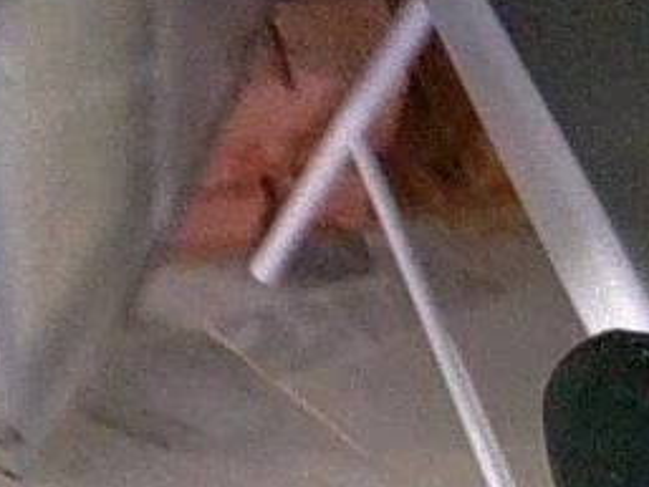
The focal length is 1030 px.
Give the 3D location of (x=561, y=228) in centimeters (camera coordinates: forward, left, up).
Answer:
(49.5, -10.8, 0.6)

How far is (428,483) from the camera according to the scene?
82.3 centimetres

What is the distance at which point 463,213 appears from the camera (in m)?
0.957

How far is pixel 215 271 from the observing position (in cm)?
89.5

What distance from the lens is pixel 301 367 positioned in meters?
0.860

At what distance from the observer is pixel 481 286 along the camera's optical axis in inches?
36.49

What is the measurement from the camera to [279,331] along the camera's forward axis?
0.873 metres

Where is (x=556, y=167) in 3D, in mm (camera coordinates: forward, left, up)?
(501, -106, 34)

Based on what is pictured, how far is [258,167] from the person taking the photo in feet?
2.855

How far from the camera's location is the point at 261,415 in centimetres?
82.9

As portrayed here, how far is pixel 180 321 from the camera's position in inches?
33.91

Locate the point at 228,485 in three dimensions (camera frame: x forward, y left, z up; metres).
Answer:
(0.791, 0.076, -0.192)
